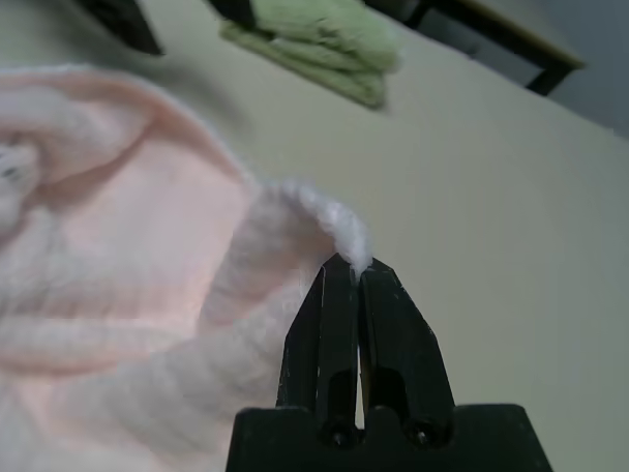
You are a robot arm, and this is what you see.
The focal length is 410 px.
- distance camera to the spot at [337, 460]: 5.8 centimetres
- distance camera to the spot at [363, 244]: 12.0 centimetres
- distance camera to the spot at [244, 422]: 6.3 centimetres
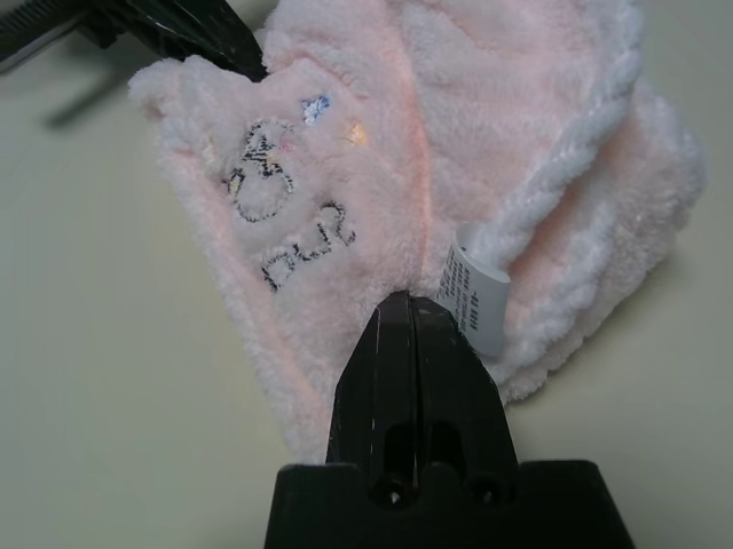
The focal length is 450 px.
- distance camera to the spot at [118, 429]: 11.3 centimetres
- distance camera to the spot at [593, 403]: 11.6 centimetres
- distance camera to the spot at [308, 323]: 11.8 centimetres
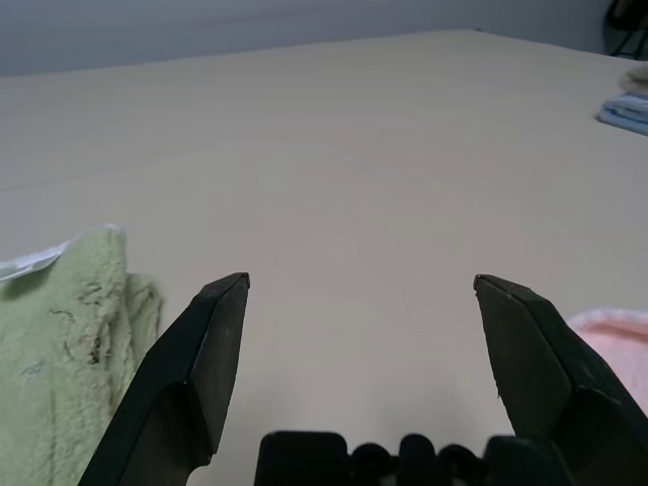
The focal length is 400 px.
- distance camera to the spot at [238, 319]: 11.3 centimetres
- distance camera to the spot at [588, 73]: 67.0 centimetres
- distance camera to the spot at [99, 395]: 15.1 centimetres
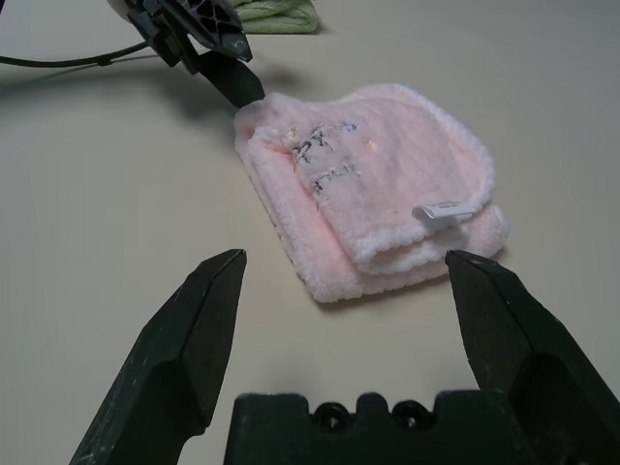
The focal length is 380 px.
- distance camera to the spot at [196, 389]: 8.2 centimetres
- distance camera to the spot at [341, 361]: 17.6 centimetres
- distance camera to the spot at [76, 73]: 33.2 centimetres
